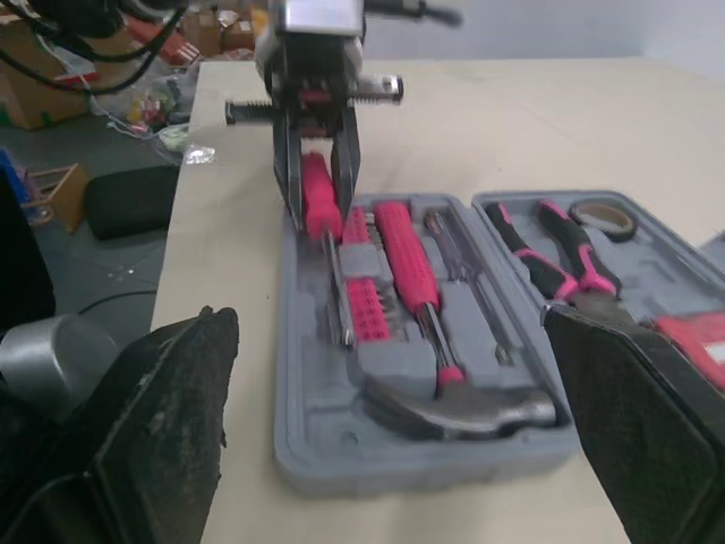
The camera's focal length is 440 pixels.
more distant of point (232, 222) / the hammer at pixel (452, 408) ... point (232, 222)
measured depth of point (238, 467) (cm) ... 15.8
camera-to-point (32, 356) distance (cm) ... 32.0
